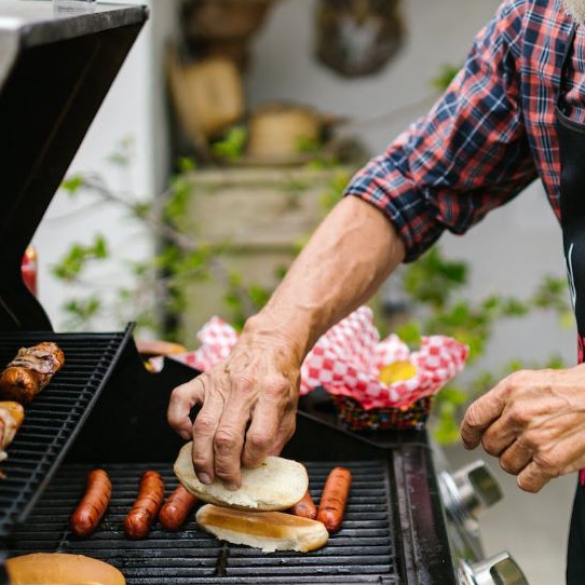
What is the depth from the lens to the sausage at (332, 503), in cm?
203.1
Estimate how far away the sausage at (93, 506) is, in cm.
198.3
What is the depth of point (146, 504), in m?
1.989
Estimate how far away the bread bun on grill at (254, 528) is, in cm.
194.5
